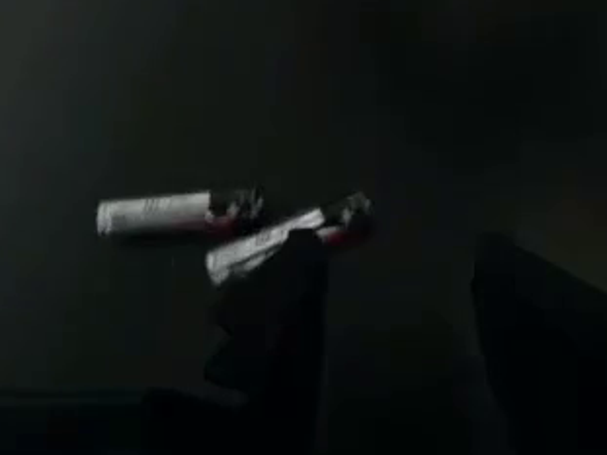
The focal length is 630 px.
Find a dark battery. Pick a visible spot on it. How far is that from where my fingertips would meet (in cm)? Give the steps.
Where the fingertips would meet: pixel (390, 260), depth ≈ 11.0 cm
Dark battery: pixel (338, 221), depth ≈ 17.0 cm
Forward = object depth − fingertip depth = 17.0 − 11.0 = 6.0 cm
Right of the fingertips ≈ -0.8 cm
Down from the fingertips ≈ 0.0 cm
Distance = √(forward² + right² + down²) = √(6.0² + (-0.8)² + 0.0²) = 6.1 cm
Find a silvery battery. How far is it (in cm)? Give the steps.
Location: (207, 209)
Edges: (96, 216), (261, 208)
Size in the image = √((261 − 96)² + (216 − 208)²) = 165 px
True size ≈ 4.5 cm
Distance from the camera = focal length × true size / size in the image = 630 × 4.5 / 165 = 17.2 cm
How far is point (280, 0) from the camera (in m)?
0.200
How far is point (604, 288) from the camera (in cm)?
15.8
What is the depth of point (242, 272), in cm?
16.5
